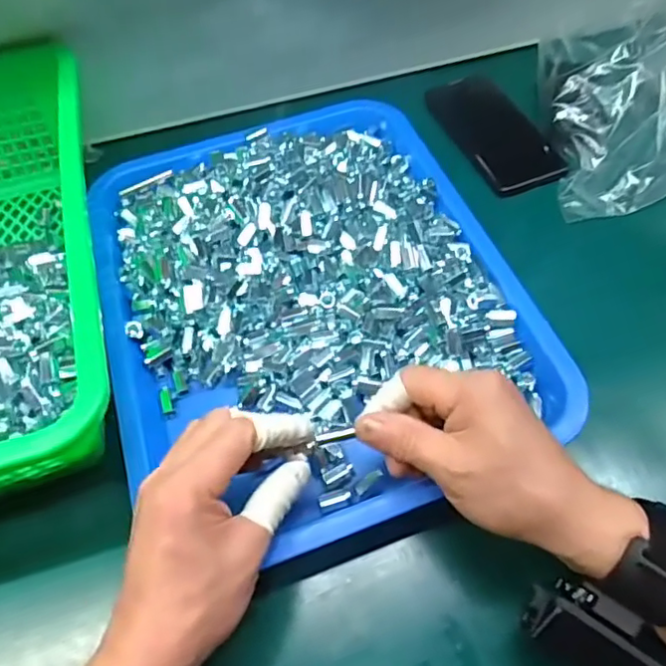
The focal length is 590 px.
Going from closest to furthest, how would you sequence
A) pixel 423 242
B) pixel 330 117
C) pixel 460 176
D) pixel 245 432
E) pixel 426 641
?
pixel 245 432, pixel 426 641, pixel 423 242, pixel 330 117, pixel 460 176

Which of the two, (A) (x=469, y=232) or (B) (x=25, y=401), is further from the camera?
(A) (x=469, y=232)

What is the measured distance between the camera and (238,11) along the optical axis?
0.568 metres

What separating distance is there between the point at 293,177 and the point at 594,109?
0.285 metres

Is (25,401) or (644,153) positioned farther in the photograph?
(644,153)

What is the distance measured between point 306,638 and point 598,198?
1.405ft

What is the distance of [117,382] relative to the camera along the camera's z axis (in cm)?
42.3

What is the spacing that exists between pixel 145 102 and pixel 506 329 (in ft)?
1.394

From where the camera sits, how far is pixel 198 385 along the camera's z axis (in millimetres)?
448

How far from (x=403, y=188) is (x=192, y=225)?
0.181 metres

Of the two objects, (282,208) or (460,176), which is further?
(460,176)

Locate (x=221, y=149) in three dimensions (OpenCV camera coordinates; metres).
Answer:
(-0.102, -0.169, 0.544)

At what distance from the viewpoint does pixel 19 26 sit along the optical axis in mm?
543

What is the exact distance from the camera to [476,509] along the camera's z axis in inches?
12.15

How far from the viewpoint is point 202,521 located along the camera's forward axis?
297mm

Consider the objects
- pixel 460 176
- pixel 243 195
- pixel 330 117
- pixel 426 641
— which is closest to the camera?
pixel 426 641

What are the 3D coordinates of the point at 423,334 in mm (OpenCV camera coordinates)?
(68, 1, 443)

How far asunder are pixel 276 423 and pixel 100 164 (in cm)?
40.6

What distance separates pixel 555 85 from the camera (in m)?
0.548

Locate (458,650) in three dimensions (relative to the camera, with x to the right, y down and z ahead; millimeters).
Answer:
(73, 183, 345)

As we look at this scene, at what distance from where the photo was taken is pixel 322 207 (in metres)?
0.492

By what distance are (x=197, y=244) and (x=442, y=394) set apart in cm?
25.4

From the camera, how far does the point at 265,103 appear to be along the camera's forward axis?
24.27 inches
